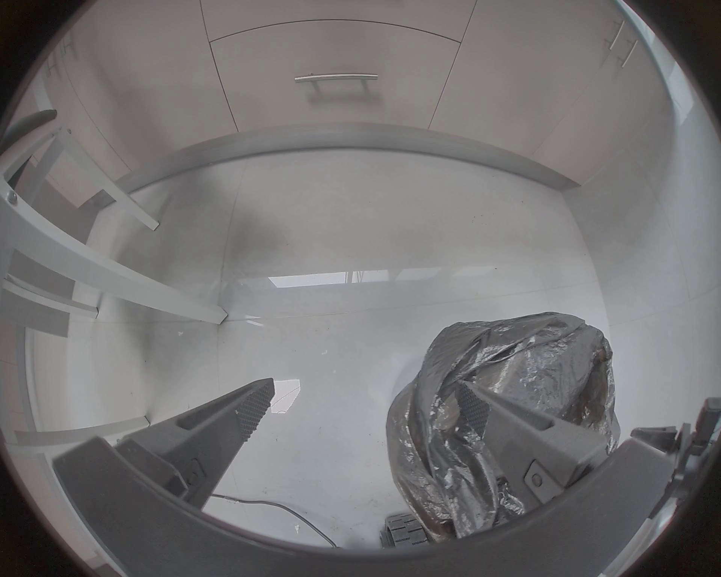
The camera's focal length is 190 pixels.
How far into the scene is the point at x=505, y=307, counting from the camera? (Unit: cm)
I'd say 38.5cm.
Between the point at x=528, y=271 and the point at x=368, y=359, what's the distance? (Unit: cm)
Roughly 48.6cm in a straight line.
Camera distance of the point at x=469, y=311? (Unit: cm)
Around 37.3cm.
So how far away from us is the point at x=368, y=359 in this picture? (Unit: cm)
I'd estimate 32.8cm.
